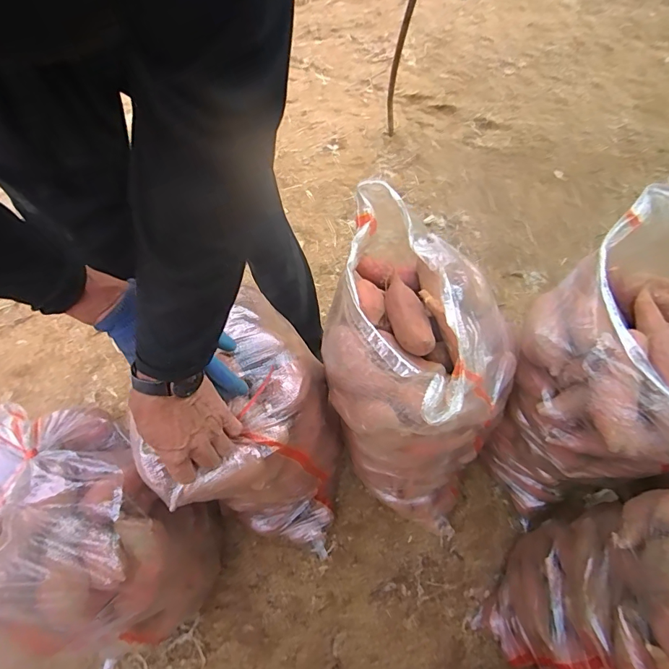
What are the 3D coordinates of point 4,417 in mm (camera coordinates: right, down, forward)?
(-409, 102, 520)

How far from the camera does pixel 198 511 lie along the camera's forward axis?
0.736 meters

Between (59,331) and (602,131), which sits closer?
(59,331)

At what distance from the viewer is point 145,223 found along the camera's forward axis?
0.330 metres

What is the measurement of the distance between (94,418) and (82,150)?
0.359 metres

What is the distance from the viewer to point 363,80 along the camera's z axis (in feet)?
5.734

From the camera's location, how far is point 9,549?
44.8 cm

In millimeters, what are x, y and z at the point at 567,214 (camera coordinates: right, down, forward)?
(747, -386, 1347)

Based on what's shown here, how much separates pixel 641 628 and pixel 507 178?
129.9 centimetres

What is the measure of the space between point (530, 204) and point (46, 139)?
1.300 metres

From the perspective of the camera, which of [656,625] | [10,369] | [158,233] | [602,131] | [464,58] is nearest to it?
[158,233]

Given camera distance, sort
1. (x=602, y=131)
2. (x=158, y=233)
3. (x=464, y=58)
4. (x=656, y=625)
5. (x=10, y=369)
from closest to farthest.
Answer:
1. (x=158, y=233)
2. (x=656, y=625)
3. (x=10, y=369)
4. (x=602, y=131)
5. (x=464, y=58)

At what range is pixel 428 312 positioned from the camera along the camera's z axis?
603 mm

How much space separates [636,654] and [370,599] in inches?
19.87

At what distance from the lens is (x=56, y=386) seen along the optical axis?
1118mm

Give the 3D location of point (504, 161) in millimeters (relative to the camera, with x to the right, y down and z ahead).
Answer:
(599, -610, 1479)

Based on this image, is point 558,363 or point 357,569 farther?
point 357,569

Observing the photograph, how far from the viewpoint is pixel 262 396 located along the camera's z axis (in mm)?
560

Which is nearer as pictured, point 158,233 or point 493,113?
point 158,233

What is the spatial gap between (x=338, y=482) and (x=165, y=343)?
2.326 feet

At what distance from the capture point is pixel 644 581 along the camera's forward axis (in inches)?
19.14

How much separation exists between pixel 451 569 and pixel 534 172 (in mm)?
1260

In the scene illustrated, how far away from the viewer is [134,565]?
531 millimetres
